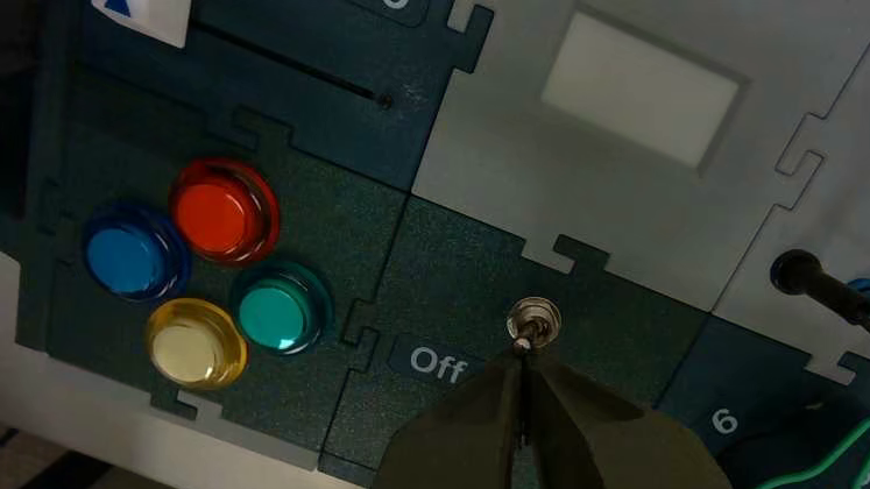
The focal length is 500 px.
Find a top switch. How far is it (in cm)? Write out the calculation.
Location: (531, 320)
Edges: (506, 323), (560, 323)
Size in the image = 560 - 506 = 54 px
Physical size ≈ 1.6 cm
Depth = focal length * physical size / size in the image = 500 * 1.6 / 54 = 14.8 cm
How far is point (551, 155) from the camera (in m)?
0.136
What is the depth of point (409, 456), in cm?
7.6
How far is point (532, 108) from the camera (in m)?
0.132
